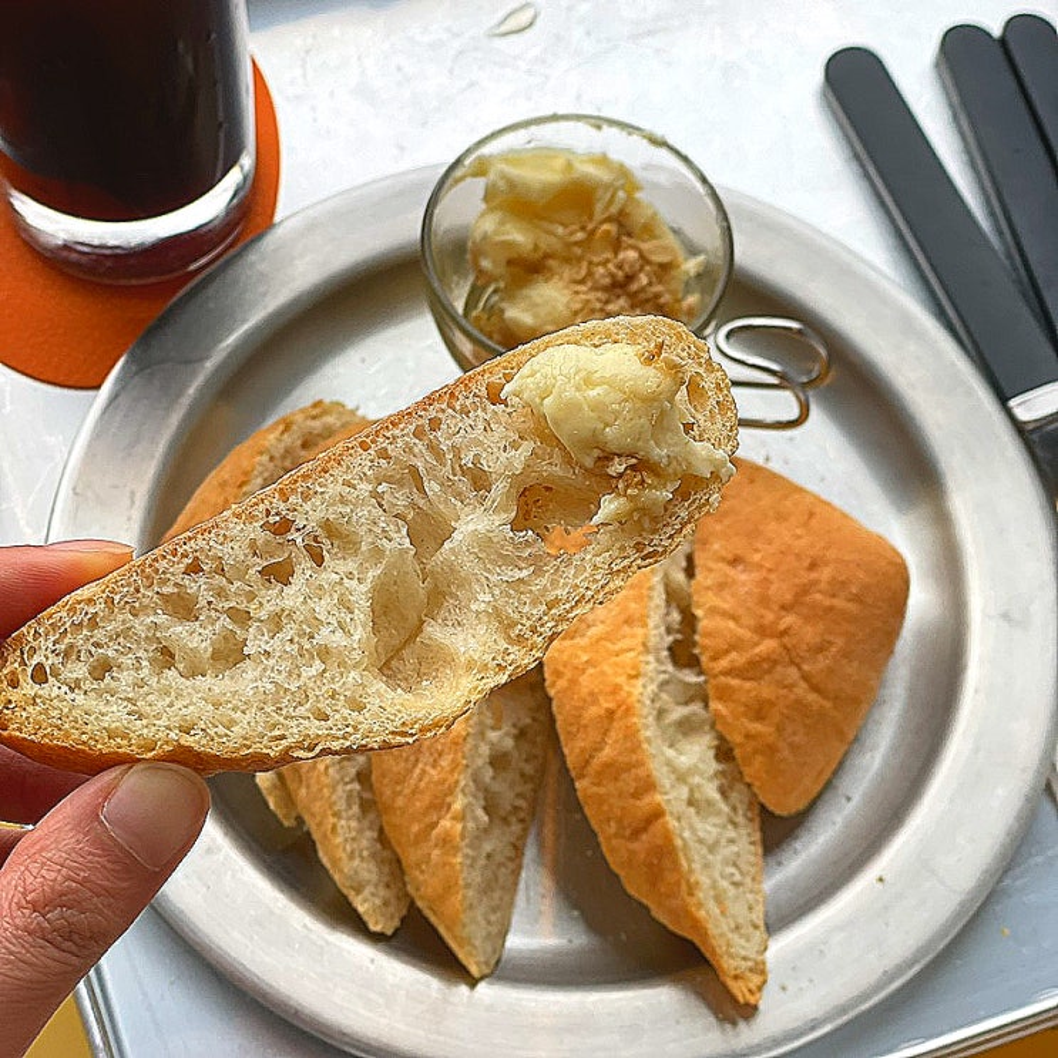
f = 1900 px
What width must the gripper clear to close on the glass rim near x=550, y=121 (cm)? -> 6.4 centimetres
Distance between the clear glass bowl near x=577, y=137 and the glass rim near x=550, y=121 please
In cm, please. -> 0.8 centimetres
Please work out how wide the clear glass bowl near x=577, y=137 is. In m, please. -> 0.064 metres
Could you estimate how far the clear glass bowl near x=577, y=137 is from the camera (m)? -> 0.423 metres
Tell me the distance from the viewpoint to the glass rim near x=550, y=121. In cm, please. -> 41.8 centimetres
